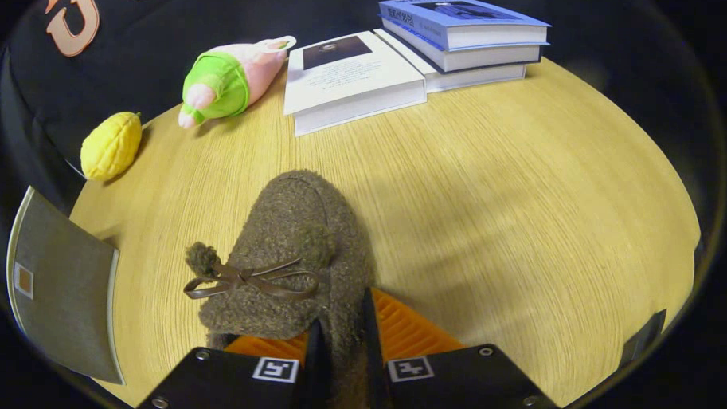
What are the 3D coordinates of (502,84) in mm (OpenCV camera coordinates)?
(187, -174, 274)

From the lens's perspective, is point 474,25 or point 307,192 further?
point 474,25

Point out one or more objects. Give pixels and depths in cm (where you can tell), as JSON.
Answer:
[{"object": "open book", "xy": [349, 83], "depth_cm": 27.6}, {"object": "grey panel", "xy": [62, 286]}, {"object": "yellow lemon-like toy", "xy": [111, 145]}, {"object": "fuzzy brown shoe", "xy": [295, 246], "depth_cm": 13.7}]

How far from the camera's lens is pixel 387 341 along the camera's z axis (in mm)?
94

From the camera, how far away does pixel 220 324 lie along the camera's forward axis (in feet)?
0.324

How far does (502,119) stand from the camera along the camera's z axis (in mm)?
244

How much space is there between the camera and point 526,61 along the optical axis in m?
0.240

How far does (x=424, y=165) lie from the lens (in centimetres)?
23.1

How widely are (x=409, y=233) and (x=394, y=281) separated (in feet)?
0.142

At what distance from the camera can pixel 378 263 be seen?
18.6 centimetres

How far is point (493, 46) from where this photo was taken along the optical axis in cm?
21.4

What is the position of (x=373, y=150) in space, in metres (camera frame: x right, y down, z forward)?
(0.010, -0.062, 0.256)

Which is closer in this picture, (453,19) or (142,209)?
(453,19)

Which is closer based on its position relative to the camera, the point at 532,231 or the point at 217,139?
the point at 532,231

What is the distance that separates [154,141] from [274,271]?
514 mm

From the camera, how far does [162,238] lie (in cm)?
24.6

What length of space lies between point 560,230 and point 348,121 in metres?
0.253

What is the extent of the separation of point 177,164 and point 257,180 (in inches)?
7.39
